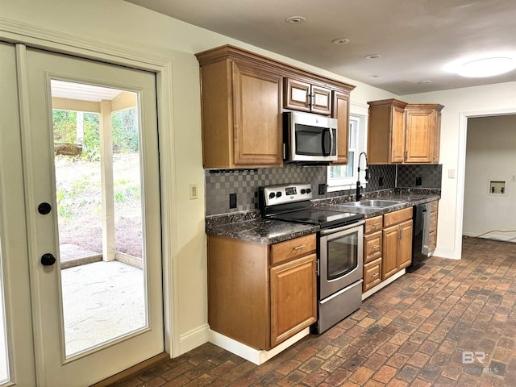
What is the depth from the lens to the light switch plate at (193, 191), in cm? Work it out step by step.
Opposite edges: (193, 184), (194, 199)
Real span parallel to the image plane ~ 11.2 cm
Apparent span = sqrt((194 - 193)**2 + (199 - 184)**2) = 15 px
Focal length ~ 350 px
Depth = focal length * real span / apparent span = 350 * 11.2 / 15 = 261.3 cm
